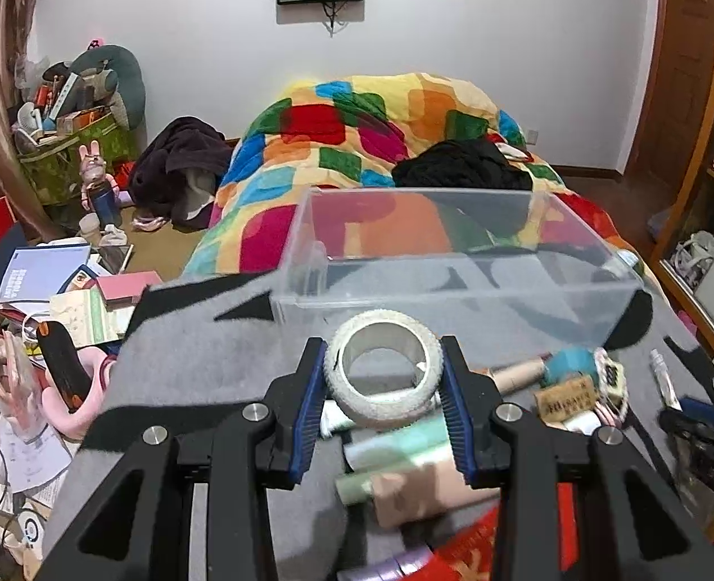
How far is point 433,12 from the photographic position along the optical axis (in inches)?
48.46

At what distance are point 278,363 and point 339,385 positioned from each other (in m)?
0.153

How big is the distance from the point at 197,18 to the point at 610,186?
272.0cm

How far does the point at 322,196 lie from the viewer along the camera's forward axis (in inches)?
12.30

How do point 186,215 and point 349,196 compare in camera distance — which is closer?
point 349,196

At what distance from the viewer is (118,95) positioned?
1.170m

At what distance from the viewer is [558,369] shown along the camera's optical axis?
7.62 inches

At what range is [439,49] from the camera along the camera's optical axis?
1.374 metres

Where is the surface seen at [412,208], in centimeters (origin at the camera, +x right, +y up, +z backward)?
(5.2, 7.8, -31.9)

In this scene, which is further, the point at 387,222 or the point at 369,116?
the point at 369,116

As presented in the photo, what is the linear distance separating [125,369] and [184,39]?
5.635 feet

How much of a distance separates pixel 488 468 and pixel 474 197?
0.957ft

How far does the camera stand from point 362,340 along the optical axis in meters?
0.115

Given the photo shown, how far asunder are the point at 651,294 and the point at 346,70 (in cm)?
162.5

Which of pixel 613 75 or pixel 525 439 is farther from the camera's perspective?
pixel 613 75

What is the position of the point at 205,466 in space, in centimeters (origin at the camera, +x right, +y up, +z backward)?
(-3.6, -4.1, -6.7)

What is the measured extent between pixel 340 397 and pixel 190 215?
919 mm

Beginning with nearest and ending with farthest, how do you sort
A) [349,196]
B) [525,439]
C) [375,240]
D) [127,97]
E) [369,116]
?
1. [525,439]
2. [349,196]
3. [375,240]
4. [369,116]
5. [127,97]

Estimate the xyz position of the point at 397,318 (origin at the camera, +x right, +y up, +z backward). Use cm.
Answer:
(1.3, -0.9, -11.3)

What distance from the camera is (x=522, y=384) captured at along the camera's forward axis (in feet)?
0.699

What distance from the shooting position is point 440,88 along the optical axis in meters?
0.805

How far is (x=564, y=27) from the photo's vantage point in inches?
48.45

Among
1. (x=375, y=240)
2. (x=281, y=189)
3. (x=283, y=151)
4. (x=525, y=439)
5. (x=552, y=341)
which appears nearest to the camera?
(x=525, y=439)
